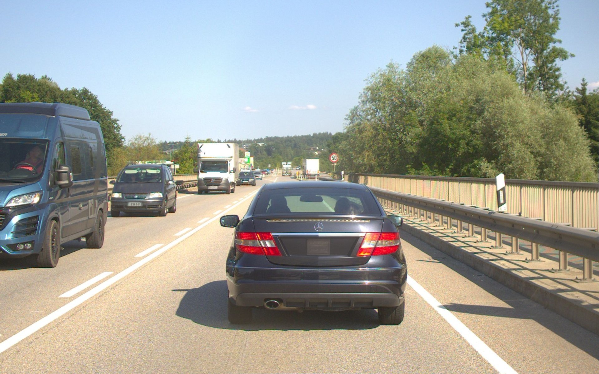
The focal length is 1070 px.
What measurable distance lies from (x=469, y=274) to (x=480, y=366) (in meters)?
7.11

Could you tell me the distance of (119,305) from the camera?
468 inches

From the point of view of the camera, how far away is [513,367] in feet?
26.7

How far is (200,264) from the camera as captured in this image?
16925 millimetres

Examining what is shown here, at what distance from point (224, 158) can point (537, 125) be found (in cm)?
2060

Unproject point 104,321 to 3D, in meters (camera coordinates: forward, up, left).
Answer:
(10.68, -1.37, 1.93)

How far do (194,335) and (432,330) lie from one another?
7.26 ft

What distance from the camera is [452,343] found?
931cm

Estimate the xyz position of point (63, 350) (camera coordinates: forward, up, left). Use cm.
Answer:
(890, -139, 194)

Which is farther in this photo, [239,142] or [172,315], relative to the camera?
[239,142]

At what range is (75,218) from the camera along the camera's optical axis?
686 inches

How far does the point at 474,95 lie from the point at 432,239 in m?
39.9

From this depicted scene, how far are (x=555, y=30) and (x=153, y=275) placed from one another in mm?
65249

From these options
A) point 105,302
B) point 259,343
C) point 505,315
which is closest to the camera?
point 259,343

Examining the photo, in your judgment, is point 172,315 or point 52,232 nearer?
point 172,315

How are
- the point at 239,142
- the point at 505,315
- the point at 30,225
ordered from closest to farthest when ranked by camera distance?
1. the point at 505,315
2. the point at 30,225
3. the point at 239,142

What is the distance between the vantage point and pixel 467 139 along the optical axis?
188 feet

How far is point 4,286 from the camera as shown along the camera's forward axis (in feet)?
44.9

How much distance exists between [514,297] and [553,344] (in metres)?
3.39

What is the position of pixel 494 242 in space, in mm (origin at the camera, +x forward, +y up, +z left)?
(18656, -1037, -3429)

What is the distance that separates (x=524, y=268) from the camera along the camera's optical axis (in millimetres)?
14271

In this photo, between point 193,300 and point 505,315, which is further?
point 193,300

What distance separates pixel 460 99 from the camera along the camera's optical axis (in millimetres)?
64213
